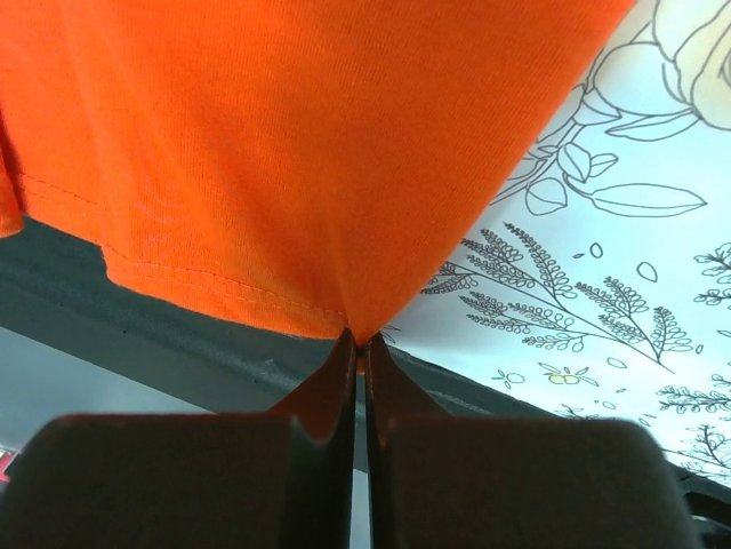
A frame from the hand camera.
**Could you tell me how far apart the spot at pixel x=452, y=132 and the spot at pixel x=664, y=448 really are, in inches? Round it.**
~5 inches

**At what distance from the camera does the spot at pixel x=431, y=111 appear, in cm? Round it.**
~9 centimetres

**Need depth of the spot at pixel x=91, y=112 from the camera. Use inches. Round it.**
~4 inches

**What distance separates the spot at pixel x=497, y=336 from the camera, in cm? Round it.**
~13 centimetres

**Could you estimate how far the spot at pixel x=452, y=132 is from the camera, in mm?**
~87 millimetres

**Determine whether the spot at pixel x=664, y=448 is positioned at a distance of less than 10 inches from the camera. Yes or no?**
yes

